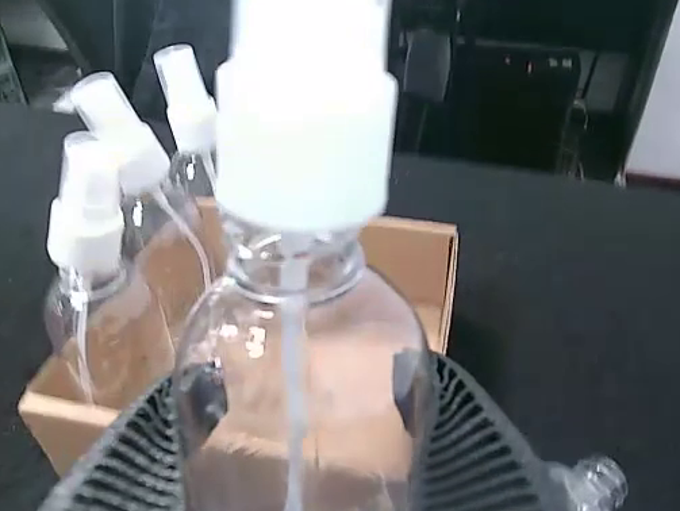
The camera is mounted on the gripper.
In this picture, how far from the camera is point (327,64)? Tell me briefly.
Maybe 82 millimetres.

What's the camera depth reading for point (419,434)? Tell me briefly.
Depth: 105 millimetres.

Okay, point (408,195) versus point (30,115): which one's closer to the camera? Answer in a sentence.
I'd say point (408,195).

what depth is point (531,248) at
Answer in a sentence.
The camera is 360 millimetres from point (531,248).

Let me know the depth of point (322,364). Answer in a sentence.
Its depth is about 99 millimetres.

